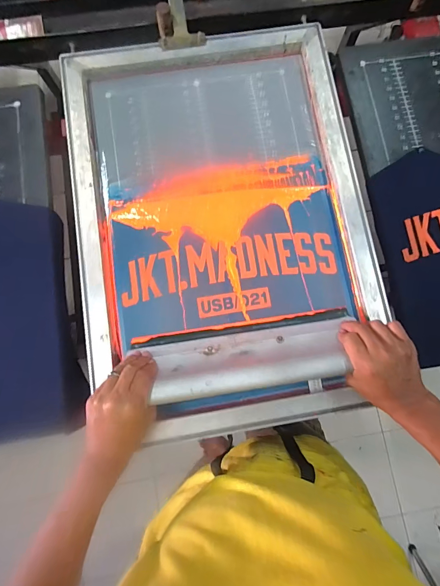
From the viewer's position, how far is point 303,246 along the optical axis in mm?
540

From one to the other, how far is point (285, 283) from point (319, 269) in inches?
2.44

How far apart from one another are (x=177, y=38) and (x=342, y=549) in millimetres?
729

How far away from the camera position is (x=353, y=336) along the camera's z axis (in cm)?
42.2

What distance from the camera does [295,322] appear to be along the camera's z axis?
509mm

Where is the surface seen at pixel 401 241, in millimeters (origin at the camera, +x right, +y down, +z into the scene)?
(313, -91, 548)

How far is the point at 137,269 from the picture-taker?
0.539 meters

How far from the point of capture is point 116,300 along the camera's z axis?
0.533 metres

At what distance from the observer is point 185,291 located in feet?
1.756

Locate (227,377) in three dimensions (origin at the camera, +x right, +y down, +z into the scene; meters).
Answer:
(0.011, 0.106, 0.421)

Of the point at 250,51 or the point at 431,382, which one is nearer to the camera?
the point at 250,51

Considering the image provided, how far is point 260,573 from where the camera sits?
0.860 ft

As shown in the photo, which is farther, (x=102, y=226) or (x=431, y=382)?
(x=431, y=382)

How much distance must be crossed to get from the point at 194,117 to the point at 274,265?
302 millimetres

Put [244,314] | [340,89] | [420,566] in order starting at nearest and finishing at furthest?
[244,314], [340,89], [420,566]

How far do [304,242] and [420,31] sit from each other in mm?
506

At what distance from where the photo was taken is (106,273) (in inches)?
20.93

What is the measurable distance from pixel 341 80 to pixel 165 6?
0.337m

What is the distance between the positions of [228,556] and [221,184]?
0.489 m

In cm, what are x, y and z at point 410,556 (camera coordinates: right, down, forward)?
(65.5, 89.8, 114.1)

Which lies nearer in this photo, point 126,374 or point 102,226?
point 126,374

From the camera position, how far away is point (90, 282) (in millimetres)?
509

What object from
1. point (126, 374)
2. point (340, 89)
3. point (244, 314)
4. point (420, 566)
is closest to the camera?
point (126, 374)
